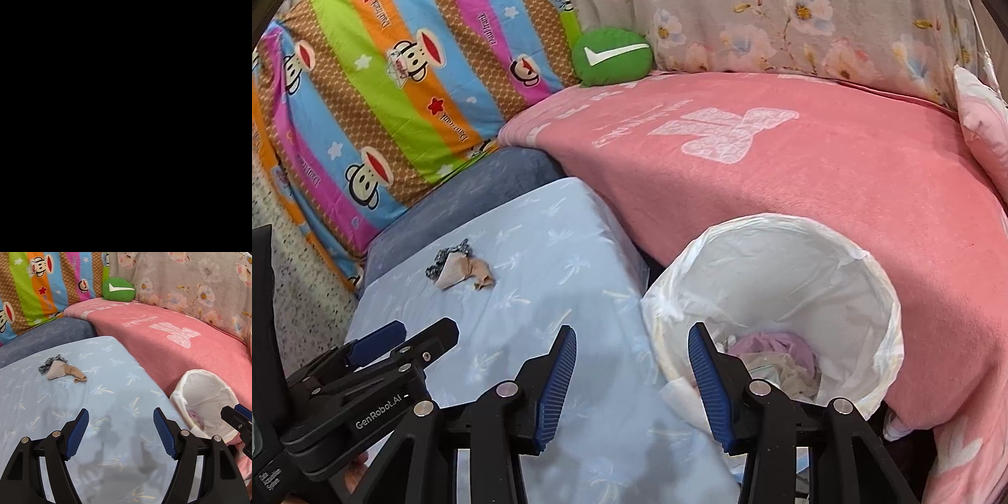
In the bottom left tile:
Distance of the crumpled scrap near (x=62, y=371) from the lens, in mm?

Roughly 320 millimetres.

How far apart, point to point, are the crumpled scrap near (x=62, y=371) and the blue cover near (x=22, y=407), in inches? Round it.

Roughly 7 inches.

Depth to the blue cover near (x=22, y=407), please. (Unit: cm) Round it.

Roughly 23 centimetres.

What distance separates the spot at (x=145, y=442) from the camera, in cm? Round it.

Roughly 21 centimetres.

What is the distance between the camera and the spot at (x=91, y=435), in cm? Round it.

Roughly 21 centimetres.

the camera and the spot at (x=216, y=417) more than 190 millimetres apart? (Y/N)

Y.

